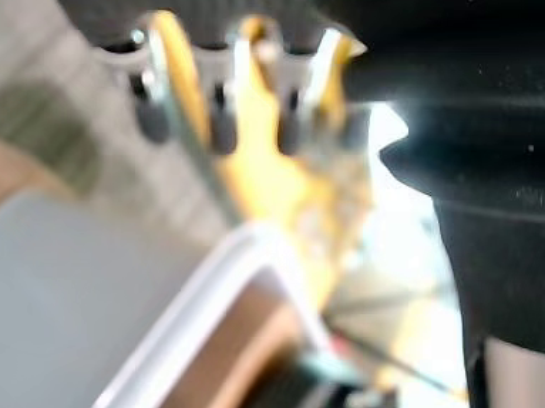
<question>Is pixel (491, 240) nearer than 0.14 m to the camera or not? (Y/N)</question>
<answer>Y.</answer>
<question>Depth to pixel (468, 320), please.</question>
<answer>8.6 cm from the camera.</answer>
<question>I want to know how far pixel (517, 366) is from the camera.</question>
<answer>Estimated at 8.1 cm.</answer>
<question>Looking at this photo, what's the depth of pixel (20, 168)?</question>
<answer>It's roughly 45.7 cm from the lens.</answer>
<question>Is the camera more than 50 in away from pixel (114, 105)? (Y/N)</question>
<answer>N.</answer>
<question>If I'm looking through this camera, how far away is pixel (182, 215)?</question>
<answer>Pixel (182, 215) sits about 100.4 cm away.</answer>
